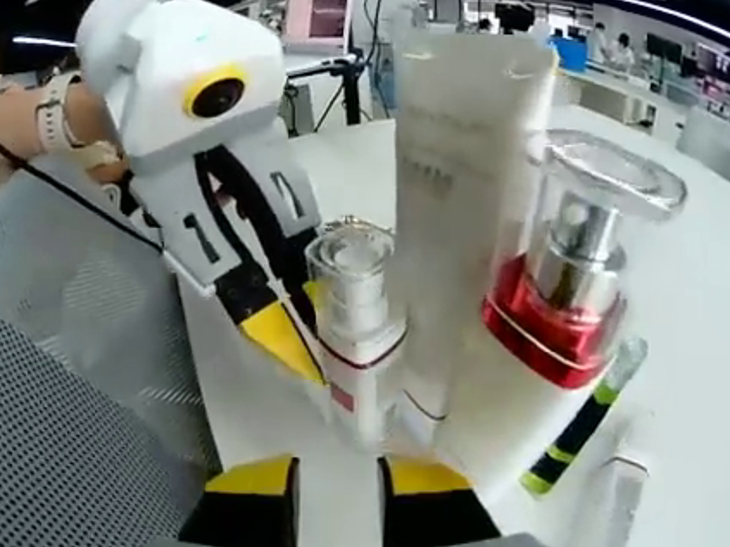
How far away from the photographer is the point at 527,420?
8.9cm

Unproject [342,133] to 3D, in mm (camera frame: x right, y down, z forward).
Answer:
(-37, -246, 605)

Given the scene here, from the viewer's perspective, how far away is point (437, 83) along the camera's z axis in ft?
0.304

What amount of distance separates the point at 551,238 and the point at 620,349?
21.5cm

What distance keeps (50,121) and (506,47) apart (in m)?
0.233

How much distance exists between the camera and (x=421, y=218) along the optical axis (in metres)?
0.117

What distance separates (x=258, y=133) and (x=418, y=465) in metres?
0.160

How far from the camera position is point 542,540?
12.8cm

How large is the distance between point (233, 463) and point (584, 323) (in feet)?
0.599

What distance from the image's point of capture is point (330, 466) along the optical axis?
17.1 cm

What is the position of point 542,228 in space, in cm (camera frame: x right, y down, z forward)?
(4.0, -1.0, 7.5)

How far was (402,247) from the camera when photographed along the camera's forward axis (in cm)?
13.0

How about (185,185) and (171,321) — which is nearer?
(185,185)

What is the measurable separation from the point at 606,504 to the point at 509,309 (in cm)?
15.9

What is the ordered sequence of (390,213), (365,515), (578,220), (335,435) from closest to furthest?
(578,220)
(365,515)
(335,435)
(390,213)

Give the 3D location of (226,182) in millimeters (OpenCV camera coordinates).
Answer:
(-70, -48, 172)

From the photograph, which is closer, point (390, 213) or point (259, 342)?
point (259, 342)

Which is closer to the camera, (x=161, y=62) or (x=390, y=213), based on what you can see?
(x=161, y=62)

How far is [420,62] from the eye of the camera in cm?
9.5

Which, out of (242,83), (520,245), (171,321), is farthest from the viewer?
(171,321)

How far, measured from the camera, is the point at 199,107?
114mm

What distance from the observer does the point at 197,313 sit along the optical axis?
26.8 centimetres

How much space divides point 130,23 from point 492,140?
0.424 feet
